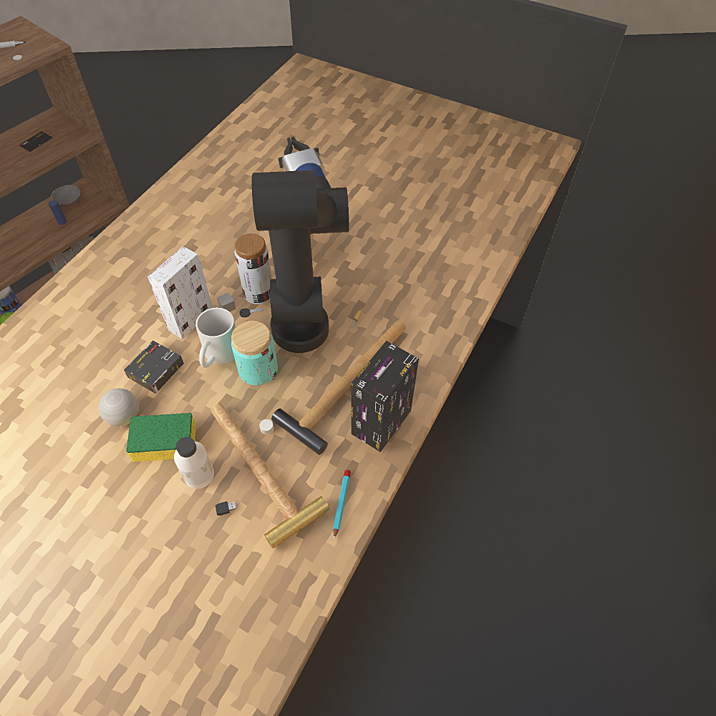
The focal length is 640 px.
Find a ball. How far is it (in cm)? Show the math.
Position in the image: (118, 407)
Endpoints: (104, 421), (132, 393)
Size in pixels = sqrt((132 - 104)^2 + (421 - 393)^2) = 40 px
True size ≈ 6.6 cm
Distance = focal length * true size / size in pixels = 640 * 6.6 / 40 = 105.6 cm
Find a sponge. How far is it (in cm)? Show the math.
Position in the image: (158, 435)
Endpoints: (127, 439), (194, 435)
Size in pixels = sqrt((194 - 127)^2 + (439 - 435)^2) = 67 px
True size ≈ 11.2 cm
Distance = focal length * true size / size in pixels = 640 * 11.2 / 67 = 107.0 cm
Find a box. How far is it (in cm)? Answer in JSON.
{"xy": [382, 395], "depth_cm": 99.2}
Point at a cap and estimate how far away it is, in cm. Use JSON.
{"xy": [266, 427], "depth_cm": 113.7}
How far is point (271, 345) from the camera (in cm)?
114.1
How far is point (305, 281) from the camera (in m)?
1.111
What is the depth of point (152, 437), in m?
1.093
